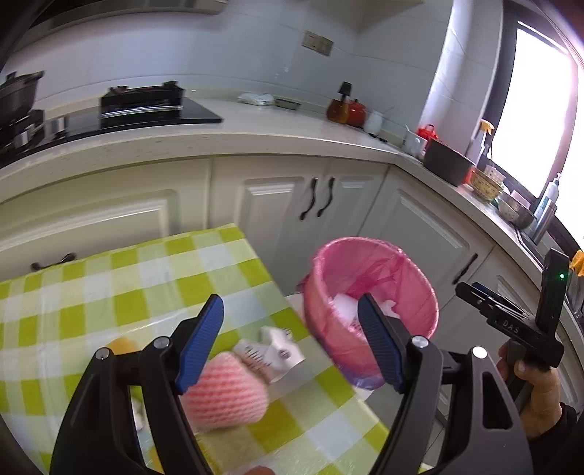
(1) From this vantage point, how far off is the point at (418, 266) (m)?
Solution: roughly 0.683 m
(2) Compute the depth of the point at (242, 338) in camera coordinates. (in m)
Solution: roughly 0.286 m
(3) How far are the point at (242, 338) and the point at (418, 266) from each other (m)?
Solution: roughly 0.645 m
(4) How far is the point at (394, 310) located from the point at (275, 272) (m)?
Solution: roughly 0.402 m
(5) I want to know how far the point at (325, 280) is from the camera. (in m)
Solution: roughly 0.455 m
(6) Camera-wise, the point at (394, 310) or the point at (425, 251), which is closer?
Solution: the point at (394, 310)
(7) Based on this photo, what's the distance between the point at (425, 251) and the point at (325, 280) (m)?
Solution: roughly 0.428 m
